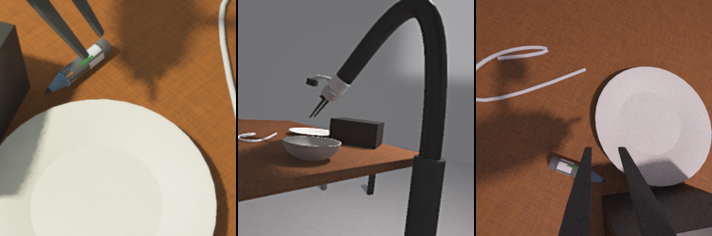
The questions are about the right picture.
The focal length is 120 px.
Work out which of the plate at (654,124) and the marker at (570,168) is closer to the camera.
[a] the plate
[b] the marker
b
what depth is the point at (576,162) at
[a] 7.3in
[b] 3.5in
a
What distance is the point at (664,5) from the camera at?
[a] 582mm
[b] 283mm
b
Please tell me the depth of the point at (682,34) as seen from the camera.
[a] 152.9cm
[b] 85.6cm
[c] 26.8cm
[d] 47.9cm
c
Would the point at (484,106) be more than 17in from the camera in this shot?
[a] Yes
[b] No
b
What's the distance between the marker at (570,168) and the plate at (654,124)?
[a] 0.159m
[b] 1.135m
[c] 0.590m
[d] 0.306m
a
